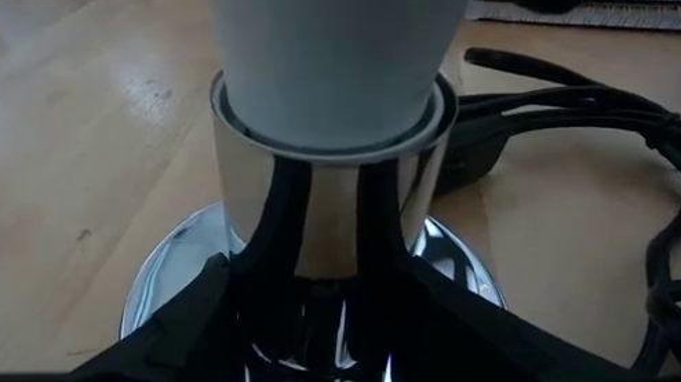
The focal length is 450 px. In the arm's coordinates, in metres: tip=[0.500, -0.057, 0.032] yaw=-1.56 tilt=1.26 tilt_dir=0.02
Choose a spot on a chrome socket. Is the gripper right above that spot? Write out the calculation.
Chrome socket: pixel (309, 270)
Where the gripper would land: (317, 351)
Gap right in the picture ~ -0.003 m
Gap up in the picture ~ -0.018 m, after correcting for the viewing angle (in raw pixels, the point is above the landing spot)
Picture right, in the arm's axes = (cos(yaw), sin(yaw)) = (cos(-1.56), sin(-1.56)) = (0.011, -1.000)
Picture up, in the arm's axes = (-sin(yaw), cos(yaw)) = (1.000, 0.011)
Move = gap right * picture right + gap up * picture up = -0.003 * (0.011, -1.000) + (-0.018) * (1.000, 0.011) = (-0.018, 0.003) m
New position = tip + move = (0.500, -0.057) + (-0.018, 0.003) = (0.482, -0.054) m
Distance to move = sqrt((-0.018)**2 + 0.003**2) = 0.018 m
Lined up (within 0.02 m)? 0.018 < 0.02, so yes
